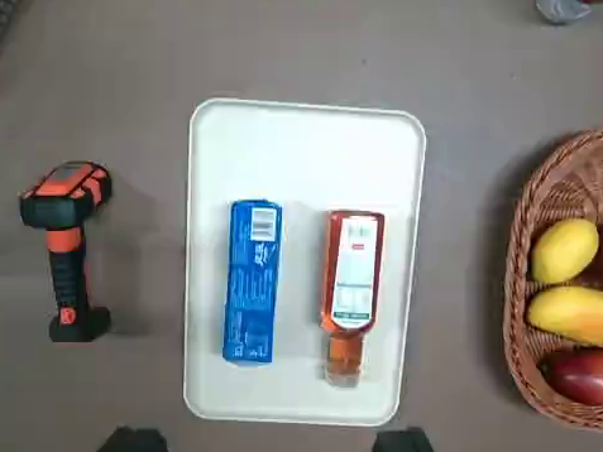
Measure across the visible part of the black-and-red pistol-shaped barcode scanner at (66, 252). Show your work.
Actual size: about 19.5 cm
Edges: (66, 163), (66, 341)
Size in the image = 341 - 163 = 178 px
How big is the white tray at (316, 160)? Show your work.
Actual size: about 37.8 cm
Edges: (293, 421), (309, 106)
Size in the image = sqrt((309 - 293)^2 + (421 - 106)^2) = 315 px
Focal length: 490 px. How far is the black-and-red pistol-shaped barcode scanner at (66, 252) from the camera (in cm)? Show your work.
Distance = focal length * actual size / size in the image = 490 * 19.5 / 178 = 53.7 cm
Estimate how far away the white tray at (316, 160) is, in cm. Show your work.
Distance = focal length * actual size / size in the image = 490 * 37.8 / 315 = 58.8 cm
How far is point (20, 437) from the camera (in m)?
0.61
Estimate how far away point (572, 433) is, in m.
0.63
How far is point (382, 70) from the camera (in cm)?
54.0
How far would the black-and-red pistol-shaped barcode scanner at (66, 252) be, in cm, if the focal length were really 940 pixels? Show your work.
Distance = focal length * actual size / size in the image = 940 * 19.5 / 178 = 103.0 cm
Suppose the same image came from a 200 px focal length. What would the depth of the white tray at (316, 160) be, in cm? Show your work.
Distance = focal length * actual size / size in the image = 200 * 37.8 / 315 = 24.0 cm
